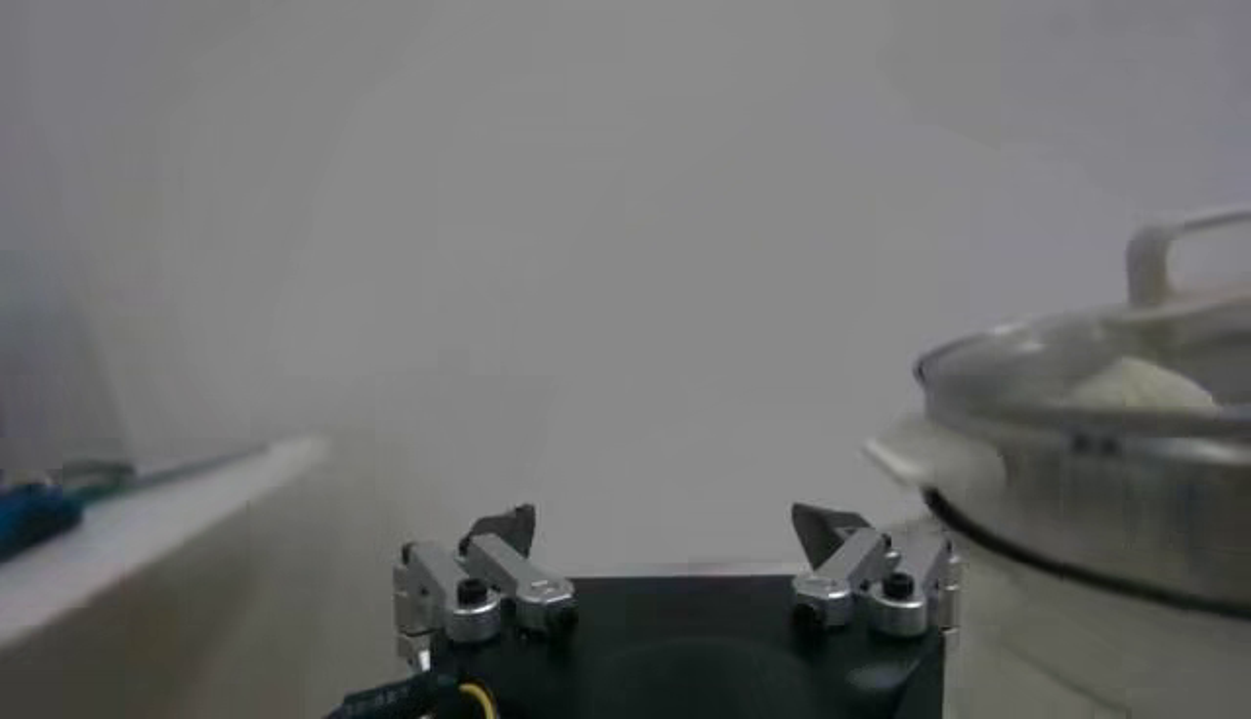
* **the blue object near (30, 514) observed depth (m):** 0.35
